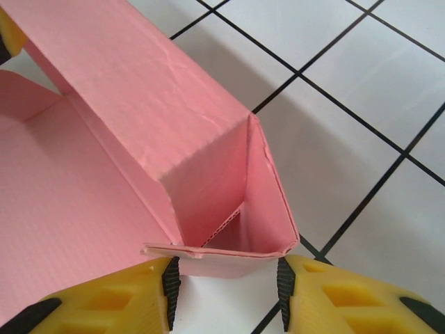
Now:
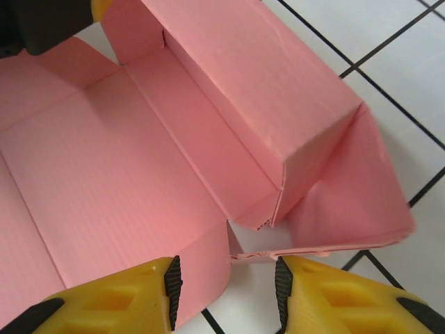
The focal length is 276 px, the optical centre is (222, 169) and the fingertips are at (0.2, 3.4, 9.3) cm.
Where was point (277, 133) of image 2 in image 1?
[153, 153]
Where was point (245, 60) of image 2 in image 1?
[127, 79]
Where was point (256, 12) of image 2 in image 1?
[146, 35]
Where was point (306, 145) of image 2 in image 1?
[184, 163]
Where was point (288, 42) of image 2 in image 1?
[176, 61]
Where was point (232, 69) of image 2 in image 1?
[113, 89]
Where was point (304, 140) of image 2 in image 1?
[182, 158]
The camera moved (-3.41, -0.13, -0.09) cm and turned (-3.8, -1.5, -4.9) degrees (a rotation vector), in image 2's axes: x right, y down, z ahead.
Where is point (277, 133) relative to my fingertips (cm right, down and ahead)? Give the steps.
Match in image 1: (153, 153)
Lens distortion: small
With the camera's turn undone = (153, 153) rotated by (3.8, 1.5, 4.9) degrees = (163, 129)
Shift in x = 163 - 277 = -114 px
Pixels from centre = 163 - 222 = -59 px
Depth = (focal length * move right - pixels from centre * move ahead) / shift = (276 * (-3.41) - (-59) * (-0.09)) / (-114) = (-941.16 - 5.31) / (-114) = -946.47 / (-114) = 8.3 cm
Right of the camera = (x - centre x) * depth / focal length = (277 - 222) * 8.3 / 276 = 1.7 cm
Down from the camera = (y - centre y) * depth / focal length = (133 - 169) * 8.3 / 276 = -1.1 cm
Offset = (right, down, depth) - fingertips = (1.7, -1.1, 8.3) - (0.2, 3.4, 9.3) = (1.5, -4.5, -1.0) cm
Would closing now pinch that exact spot? no
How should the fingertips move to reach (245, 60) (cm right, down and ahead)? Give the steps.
Match in image 1: (127, 79)
Lens distortion: small
With the camera's turn undone = (127, 79) rotated by (3.8, 1.5, 4.9) degrees = (142, 51)
Shift in x = 142 - 245 = -103 px
Pixels from centre = 142 - 222 = -80 px
Depth = (focal length * move right - pixels from centre * move ahead) / shift = (276 * (-3.41) - (-80) * (-0.09)) / (-103) = (-941.16 - 7.2) / (-103) = -948.36 / (-103) = 9.2 cm
Right of the camera = (x - centre x) * depth / focal length = (245 - 222) * 9.2 / 276 = 0.8 cm
Down from the camera = (y - centre y) * depth / focal length = (60 - 169) * 9.2 / 276 = -3.6 cm
Offset = (right, down, depth) - fingertips = (0.8, -3.6, 9.2) - (0.2, 3.4, 9.3) = (0.6, -7.0, -0.1) cm
Would closing now pinch that exact spot? no
